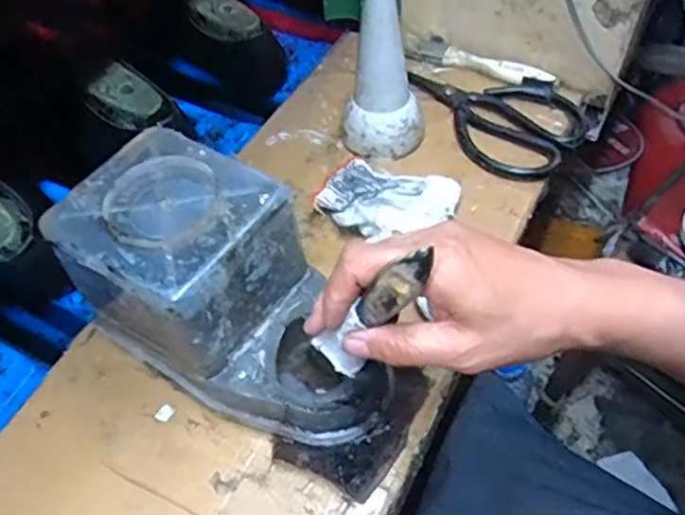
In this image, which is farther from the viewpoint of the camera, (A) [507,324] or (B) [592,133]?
(B) [592,133]

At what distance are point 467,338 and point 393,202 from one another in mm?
194

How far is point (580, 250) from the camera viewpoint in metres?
0.934

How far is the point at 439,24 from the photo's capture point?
0.602m

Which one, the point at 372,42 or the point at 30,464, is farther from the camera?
the point at 372,42

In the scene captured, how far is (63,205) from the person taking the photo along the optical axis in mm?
376

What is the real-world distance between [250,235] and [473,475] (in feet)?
0.981

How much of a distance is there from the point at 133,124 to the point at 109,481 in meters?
0.280

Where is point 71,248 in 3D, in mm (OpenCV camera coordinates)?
(-148, -5, 362)

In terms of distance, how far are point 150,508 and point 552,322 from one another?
0.815 ft

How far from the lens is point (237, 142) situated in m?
0.602

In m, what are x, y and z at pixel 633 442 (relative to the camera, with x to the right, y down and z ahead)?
(0.471, 0.299, 1.073)

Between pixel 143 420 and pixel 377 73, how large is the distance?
294 mm

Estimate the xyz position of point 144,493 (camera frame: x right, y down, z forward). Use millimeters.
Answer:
(-115, 137, 386)

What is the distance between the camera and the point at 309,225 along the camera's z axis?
0.502m

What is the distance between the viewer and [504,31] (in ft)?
1.894

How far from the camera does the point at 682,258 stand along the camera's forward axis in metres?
0.686

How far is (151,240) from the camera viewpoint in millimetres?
353

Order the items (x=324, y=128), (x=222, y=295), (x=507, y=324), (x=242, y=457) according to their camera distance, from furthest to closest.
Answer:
(x=324, y=128) → (x=242, y=457) → (x=222, y=295) → (x=507, y=324)

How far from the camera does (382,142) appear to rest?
527mm

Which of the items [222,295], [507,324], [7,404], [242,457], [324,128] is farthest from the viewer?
[324,128]

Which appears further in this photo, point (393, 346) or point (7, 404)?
point (7, 404)

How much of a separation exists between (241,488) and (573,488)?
0.256m
